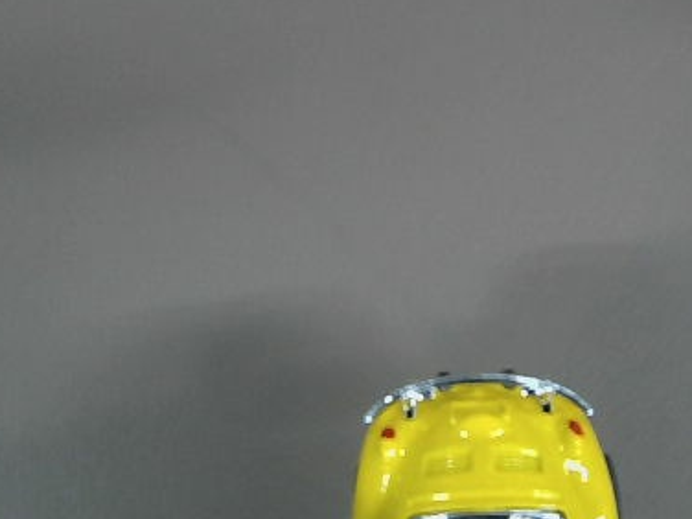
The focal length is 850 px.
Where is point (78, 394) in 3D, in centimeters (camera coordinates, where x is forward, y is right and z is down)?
(24.7, -7.5, 3.8)

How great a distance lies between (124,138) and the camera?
0.248 m

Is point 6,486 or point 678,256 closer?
point 678,256

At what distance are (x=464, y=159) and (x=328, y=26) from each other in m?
0.055

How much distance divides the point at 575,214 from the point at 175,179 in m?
0.113

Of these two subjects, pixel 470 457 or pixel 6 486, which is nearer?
pixel 470 457

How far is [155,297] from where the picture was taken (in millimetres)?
246

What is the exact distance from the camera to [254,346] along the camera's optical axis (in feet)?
0.793

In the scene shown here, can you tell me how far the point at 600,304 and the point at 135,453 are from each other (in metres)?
0.136

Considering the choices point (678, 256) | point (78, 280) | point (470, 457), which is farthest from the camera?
point (78, 280)

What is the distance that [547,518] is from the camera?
124 mm

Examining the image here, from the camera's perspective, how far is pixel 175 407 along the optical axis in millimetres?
244

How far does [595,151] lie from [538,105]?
0.067 feet

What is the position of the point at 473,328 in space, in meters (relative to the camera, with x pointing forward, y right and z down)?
(0.234, 0.035, 0.019)

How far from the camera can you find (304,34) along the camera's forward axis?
24.3 centimetres

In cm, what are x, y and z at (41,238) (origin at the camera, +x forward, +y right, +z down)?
(25.0, -8.7, -0.6)

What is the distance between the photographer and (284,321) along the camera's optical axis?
0.790 feet

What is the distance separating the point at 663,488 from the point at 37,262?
0.608 ft

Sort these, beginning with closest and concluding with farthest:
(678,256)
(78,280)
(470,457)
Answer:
1. (470,457)
2. (678,256)
3. (78,280)

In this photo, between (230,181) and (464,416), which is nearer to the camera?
(464,416)

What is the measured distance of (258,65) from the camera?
0.801 feet

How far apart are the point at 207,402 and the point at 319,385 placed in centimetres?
3.2

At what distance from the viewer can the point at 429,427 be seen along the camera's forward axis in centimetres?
13.9
